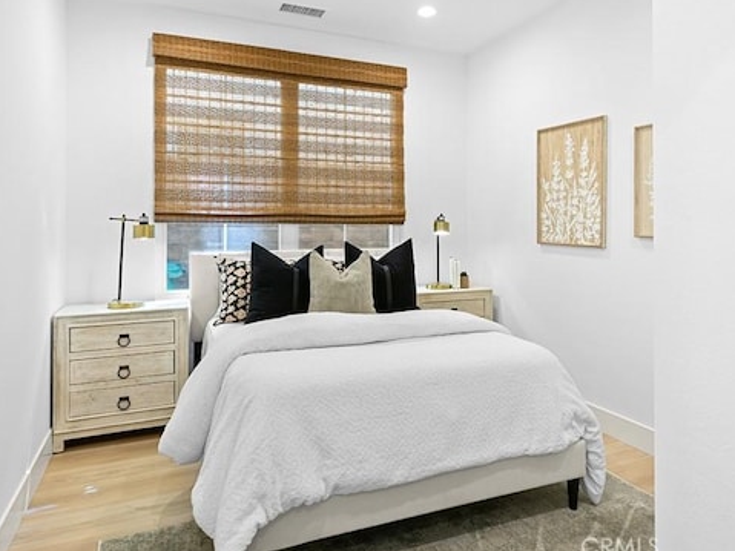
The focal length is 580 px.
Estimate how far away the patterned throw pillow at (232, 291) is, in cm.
340.6
